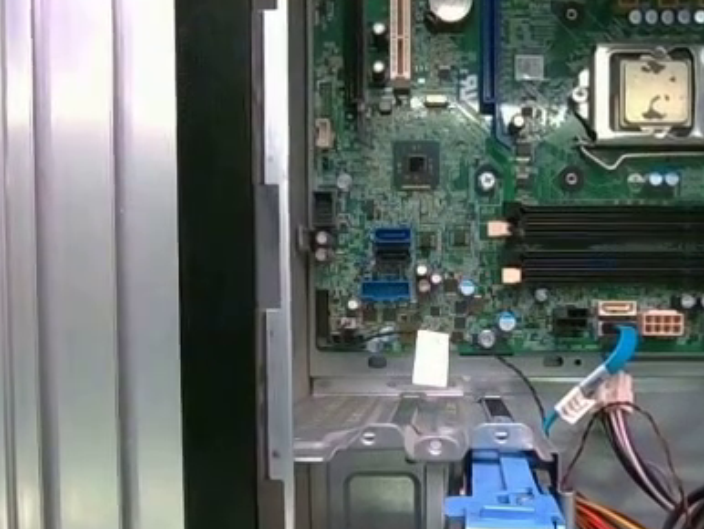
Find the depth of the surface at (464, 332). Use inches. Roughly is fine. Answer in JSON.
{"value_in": 13}
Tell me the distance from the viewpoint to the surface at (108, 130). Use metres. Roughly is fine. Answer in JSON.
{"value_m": 0.38}
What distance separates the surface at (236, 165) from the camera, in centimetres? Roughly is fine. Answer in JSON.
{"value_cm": 19}
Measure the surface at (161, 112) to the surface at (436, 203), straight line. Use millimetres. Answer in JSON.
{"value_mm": 144}
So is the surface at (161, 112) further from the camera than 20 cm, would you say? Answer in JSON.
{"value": true}
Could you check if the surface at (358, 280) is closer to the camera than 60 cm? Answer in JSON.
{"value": true}
